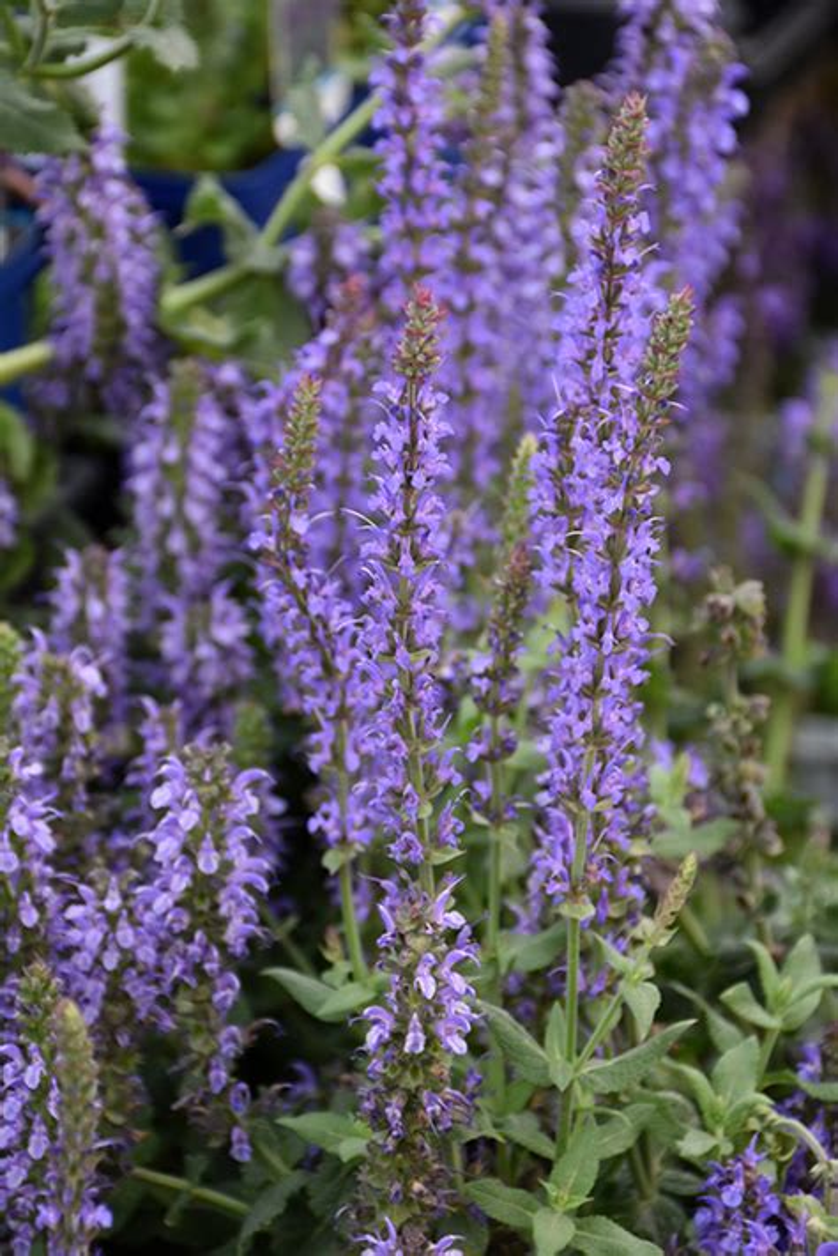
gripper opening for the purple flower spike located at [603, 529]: 1.0 in
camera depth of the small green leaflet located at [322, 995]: 28.2 in
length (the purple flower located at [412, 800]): 8.4 in
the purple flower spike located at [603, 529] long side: 7.4 in
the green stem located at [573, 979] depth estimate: 26.6 in
